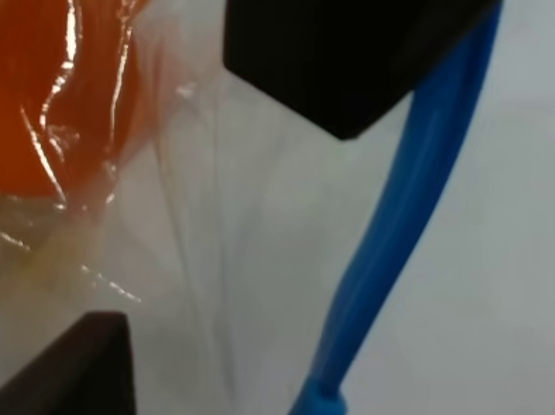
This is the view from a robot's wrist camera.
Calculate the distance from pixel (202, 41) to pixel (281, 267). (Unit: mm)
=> Approx. 70 mm.
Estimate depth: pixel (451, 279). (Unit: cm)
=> Approx. 19.8 cm.
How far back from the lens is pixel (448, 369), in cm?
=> Approx. 19.2 cm.
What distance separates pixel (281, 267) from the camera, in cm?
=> Approx. 21.1 cm.
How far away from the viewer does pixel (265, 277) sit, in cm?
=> Approx. 21.1 cm.
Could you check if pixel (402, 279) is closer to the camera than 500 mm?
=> Yes.
